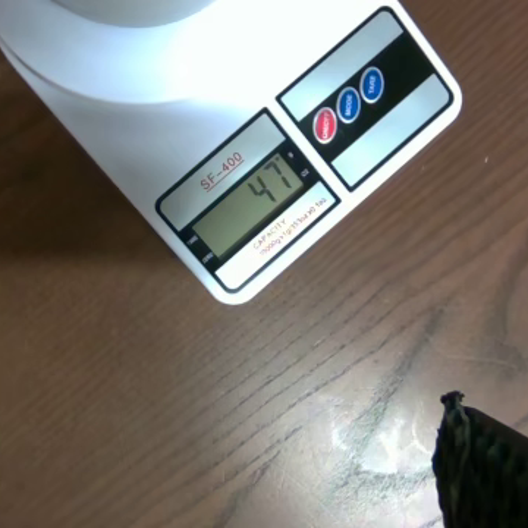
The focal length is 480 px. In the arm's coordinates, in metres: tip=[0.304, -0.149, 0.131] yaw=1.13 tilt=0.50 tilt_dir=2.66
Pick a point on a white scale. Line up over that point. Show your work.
White scale: at (138, 103)
Going straight down, the gripper lands at: (208, 344)
Error right in the image ~ -0.031 m
Error up in the image ~ 0.106 m
Image right, in the arm's axes = (cos(yaw), sin(yaw)) = (cos(1.13), sin(1.13)) = (0.427, 0.904)
Image up, in the arm's axes = (-sin(yaw), cos(yaw)) = (-0.904, 0.427)
Move = error right * image right + error up * image up = -0.031 * (0.427, 0.904) + 0.106 * (-0.904, 0.427) = (-0.109, 0.017) m
Goal = tip + move = (0.304, -0.149) + (-0.109, 0.017) = (0.195, -0.132) m
Distance to move = sqrt((-0.109)**2 + 0.017**2) = 0.110 m
Lined up before moving (within 0.02 m)? 0.110 >= 0.02, so no
